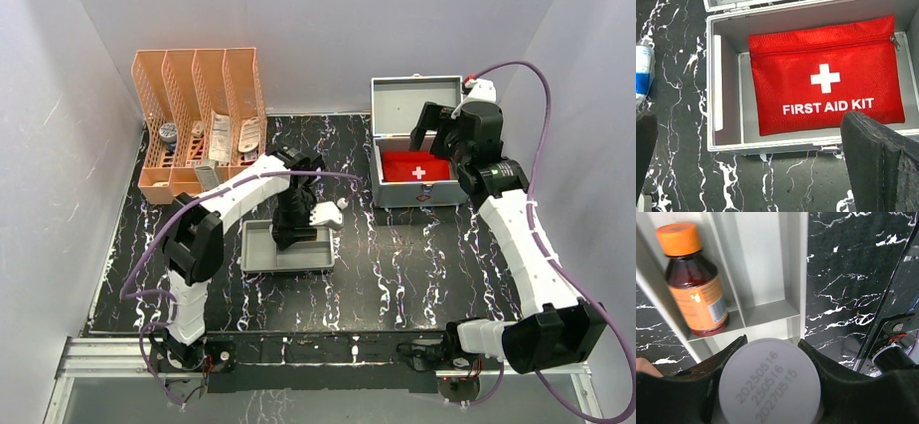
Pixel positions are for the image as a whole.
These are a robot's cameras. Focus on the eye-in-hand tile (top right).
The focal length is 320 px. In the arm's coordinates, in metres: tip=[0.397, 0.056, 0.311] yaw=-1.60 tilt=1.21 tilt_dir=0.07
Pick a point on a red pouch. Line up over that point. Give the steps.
Red pouch: pixel (825, 78)
Going straight down, the gripper lands at: (807, 160)
Gap right in the image ≈ 0.031 m
Gap up in the image ≈ 0.097 m
Image right, in the arm's axes = (cos(yaw), sin(yaw)) = (cos(-1.60), sin(-1.60)) = (-0.029, -1.000)
Image up, in the arm's axes = (-sin(yaw), cos(yaw)) = (1.000, -0.029)
Move = gap right × image right + gap up × image up = 0.031 × (-0.029, -1.000) + 0.097 × (1.000, -0.029) = (0.096, -0.034) m
Target = tip + move = (0.397, 0.056) + (0.096, -0.034) = (0.493, 0.022) m
Length of the move = √(0.096² + (-0.034)²) = 0.102 m
Lined up already (within 0.02 m)? 0.102 ≥ 0.02, so no
